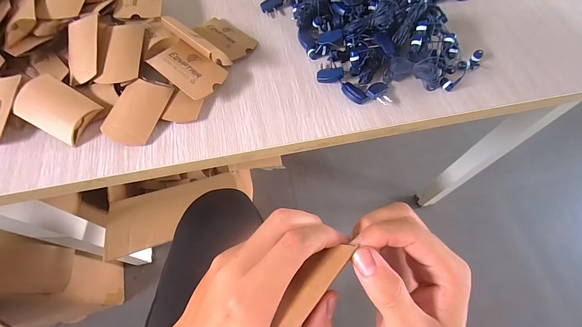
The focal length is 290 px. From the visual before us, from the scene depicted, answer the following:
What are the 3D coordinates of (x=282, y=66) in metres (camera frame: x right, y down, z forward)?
(-0.012, -0.131, 0.390)

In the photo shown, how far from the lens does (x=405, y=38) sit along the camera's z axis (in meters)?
0.367

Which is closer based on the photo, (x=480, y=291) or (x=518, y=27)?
(x=518, y=27)

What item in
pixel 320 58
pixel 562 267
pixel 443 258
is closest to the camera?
pixel 443 258

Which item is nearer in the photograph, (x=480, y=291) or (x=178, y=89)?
(x=178, y=89)

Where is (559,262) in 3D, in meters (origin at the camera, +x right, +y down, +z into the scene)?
(0.875, 0.323, 0.933)

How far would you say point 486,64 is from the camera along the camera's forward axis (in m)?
0.393

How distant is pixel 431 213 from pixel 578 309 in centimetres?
47.4

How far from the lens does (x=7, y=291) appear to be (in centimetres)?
54.4

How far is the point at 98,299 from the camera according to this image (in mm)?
812

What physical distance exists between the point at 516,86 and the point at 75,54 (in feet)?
1.875

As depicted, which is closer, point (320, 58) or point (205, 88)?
point (205, 88)

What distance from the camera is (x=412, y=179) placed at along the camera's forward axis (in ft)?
3.649

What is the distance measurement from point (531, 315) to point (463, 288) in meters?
1.044

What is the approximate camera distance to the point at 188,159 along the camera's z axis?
0.326 m

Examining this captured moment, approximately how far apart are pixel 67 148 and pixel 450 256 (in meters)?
0.391

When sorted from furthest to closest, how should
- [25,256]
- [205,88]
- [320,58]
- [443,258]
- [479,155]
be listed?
[479,155] > [25,256] > [320,58] > [205,88] > [443,258]

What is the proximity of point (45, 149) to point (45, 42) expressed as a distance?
143 millimetres

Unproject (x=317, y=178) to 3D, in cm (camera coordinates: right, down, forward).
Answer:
(10.5, 6.1, 113.7)

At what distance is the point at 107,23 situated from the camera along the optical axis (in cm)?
36.8

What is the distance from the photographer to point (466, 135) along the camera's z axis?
0.958 metres

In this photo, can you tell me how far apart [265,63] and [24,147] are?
30.0 centimetres

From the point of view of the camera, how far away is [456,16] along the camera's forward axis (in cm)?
44.4
